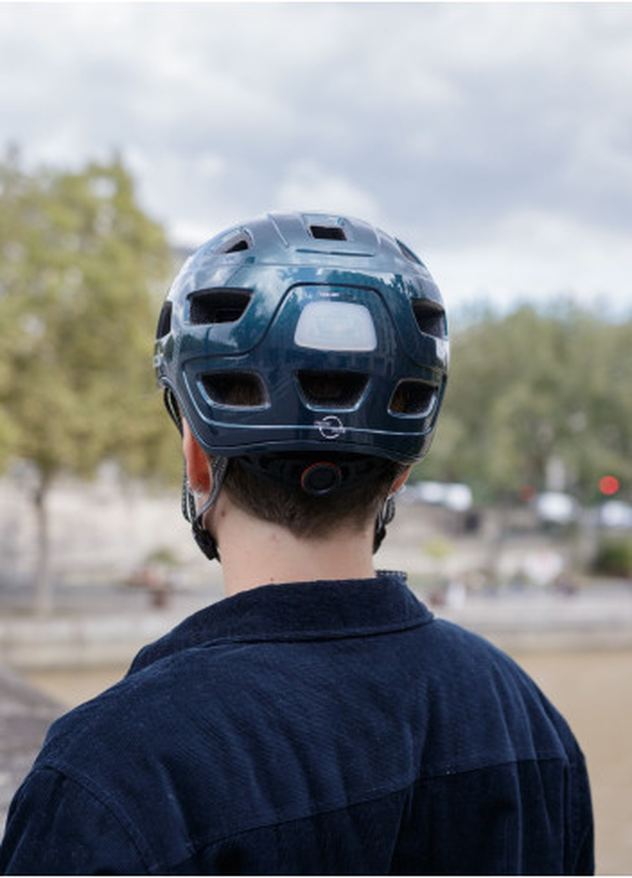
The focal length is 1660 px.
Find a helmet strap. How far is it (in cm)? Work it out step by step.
Position in the image: (189, 492)
Opposite edges: (169, 388), (212, 559)
Span in the image = √((212 − 169)² + (559 − 388)²) = 176 px
Real span ≈ 13.4 cm
Distance = focal length × real span / span in the image = 1660 × 13.4 / 176 = 126.4 cm
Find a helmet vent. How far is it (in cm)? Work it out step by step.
Position in the image: (331, 388)
Opposite edges: (298, 386), (365, 388)
Span in the image = √((365 − 298)² + (388 − 386)²) = 67 px
Real span ≈ 4.9 cm
Distance = focal length × real span / span in the image = 1660 × 4.9 / 67 = 121.4 cm
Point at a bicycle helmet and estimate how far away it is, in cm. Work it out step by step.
Position in the image: (306, 347)
Opposite edges: (158, 322), (446, 376)
Span in the image = √((446 − 158)² + (376 − 322)²) = 293 px
Real span ≈ 21.4 cm
Distance = focal length × real span / span in the image = 1660 × 21.4 / 293 = 121.2 cm
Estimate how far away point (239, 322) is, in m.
1.205
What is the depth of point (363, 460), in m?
1.215
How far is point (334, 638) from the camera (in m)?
1.120
